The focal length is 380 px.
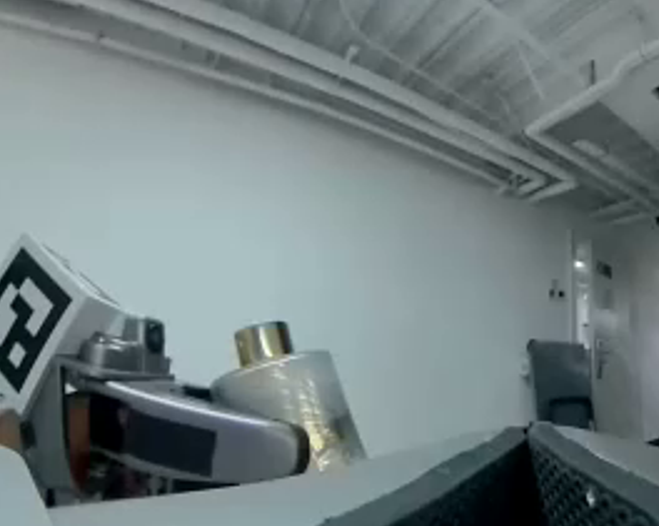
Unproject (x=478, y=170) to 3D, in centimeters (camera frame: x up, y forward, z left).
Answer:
(63.2, 236.3, -95.2)

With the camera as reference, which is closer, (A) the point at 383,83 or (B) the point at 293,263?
(A) the point at 383,83

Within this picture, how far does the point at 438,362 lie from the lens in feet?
6.925

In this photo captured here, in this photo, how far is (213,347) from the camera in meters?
1.839

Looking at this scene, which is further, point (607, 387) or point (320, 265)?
point (607, 387)

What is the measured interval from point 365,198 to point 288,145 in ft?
1.678

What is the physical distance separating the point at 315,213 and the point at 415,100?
789 millimetres

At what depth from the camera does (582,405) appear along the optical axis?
212.6 cm

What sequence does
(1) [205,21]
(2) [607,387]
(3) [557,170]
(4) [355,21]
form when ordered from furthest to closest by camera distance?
(2) [607,387], (3) [557,170], (4) [355,21], (1) [205,21]

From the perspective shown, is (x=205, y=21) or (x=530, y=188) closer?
(x=205, y=21)

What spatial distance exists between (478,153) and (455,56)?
2.027ft

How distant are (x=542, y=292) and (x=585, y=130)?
4.157ft

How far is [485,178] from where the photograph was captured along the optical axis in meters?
2.398

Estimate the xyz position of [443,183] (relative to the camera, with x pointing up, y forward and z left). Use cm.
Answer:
(53.1, 239.8, -71.3)

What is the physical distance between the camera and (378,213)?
2.206 meters

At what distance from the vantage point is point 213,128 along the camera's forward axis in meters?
2.044

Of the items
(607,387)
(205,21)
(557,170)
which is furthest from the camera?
(607,387)

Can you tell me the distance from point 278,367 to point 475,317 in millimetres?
2268

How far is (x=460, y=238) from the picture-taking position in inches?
92.24

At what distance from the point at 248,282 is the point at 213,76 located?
3.496 ft

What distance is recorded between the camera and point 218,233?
6.396 ft

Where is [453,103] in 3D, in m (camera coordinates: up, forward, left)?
(1.058, 2.279, -0.734)

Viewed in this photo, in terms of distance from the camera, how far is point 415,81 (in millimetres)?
2182
